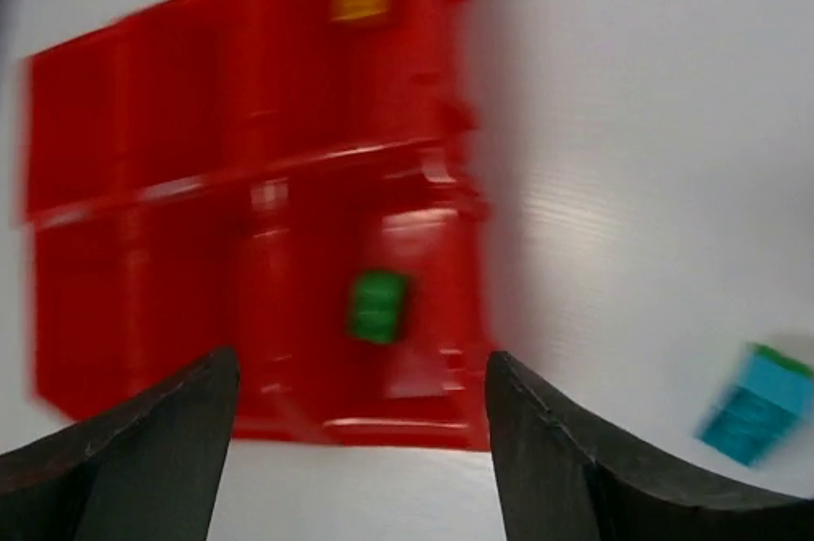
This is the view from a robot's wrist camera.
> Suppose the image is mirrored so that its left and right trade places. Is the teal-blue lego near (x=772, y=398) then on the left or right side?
left
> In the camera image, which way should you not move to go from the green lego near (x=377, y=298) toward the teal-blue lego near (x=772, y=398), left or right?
left
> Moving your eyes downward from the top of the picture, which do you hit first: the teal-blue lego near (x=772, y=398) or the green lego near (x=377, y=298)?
the green lego
